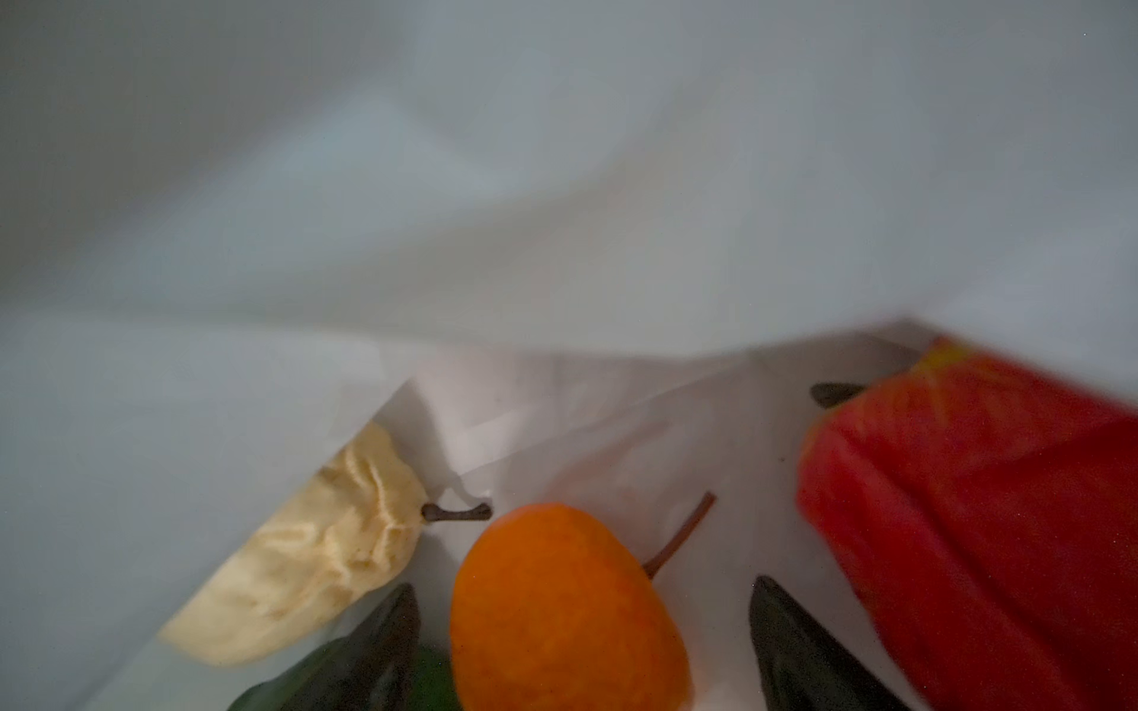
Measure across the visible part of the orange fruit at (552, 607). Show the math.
True size: about 4.5 cm
Edges: (451, 607), (665, 607)
Size in the image = 665 - 451 = 214 px
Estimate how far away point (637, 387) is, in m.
0.121
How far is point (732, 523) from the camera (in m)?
0.108
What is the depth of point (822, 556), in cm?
10.0
